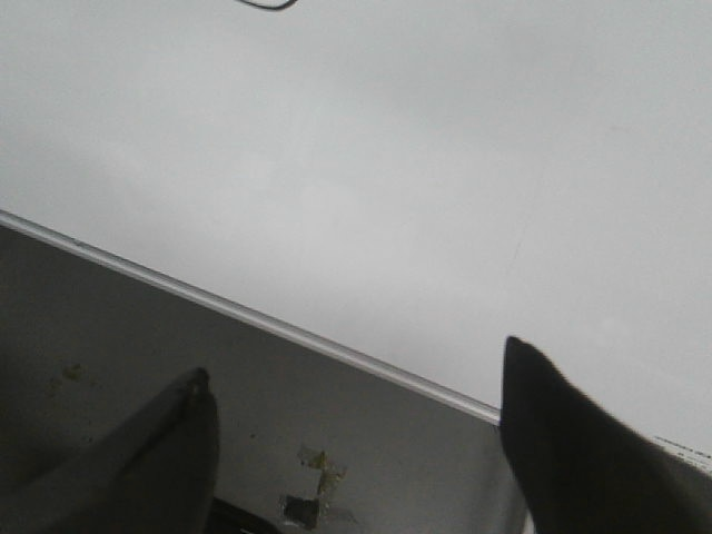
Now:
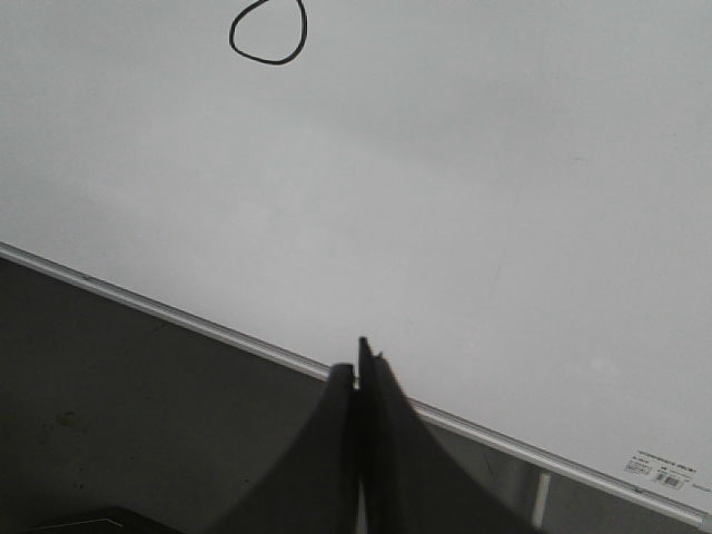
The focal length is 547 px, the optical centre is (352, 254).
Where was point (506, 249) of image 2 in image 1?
[527, 223]
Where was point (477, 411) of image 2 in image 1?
[487, 389]
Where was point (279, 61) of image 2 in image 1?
[278, 7]
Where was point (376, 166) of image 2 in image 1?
[386, 129]
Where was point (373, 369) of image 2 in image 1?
on the gripper
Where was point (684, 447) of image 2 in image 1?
[706, 434]
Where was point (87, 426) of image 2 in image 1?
[94, 380]
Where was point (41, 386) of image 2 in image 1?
[48, 340]
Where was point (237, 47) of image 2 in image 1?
out of view
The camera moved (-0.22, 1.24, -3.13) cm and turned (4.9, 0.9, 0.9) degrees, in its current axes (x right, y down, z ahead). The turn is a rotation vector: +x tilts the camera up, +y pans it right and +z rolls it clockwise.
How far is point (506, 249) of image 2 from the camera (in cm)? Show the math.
Match in image 1: (527, 223)
Lens distortion: small
Corrected for the turn = (527, 223) rotated by (-4.9, -0.9, -0.9) degrees = (517, 267)
Shift in y = 267 − 249 = 18 px
Pixels from centre = 267 − 254 = 13 px
Depth = (focal length × move down − pixels from centre × move ahead) ÷ shift = (547 × 1.24 − 13 × (-3.13)) ÷ 18 = (678.28 − (-40.69)) ÷ 18 = 718.97 ÷ 18 = 39.9 cm
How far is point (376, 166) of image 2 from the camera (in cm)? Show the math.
Match in image 1: (386, 129)
Lens distortion: small
Corrected for the turn = (386, 129) rotated by (-4.9, -0.9, -0.9) degrees = (375, 177)
Shift in y = 177 − 166 = 11 px
Pixels from centre = 177 − 254 = -77 px
Depth = (focal length × move down − pixels from centre × move ahead) ÷ shift = (547 × 1.24 − (-77) × (-3.13)) ÷ 11 = (678.28 − 241.01) ÷ 11 = 437.27 ÷ 11 = 39.8 cm
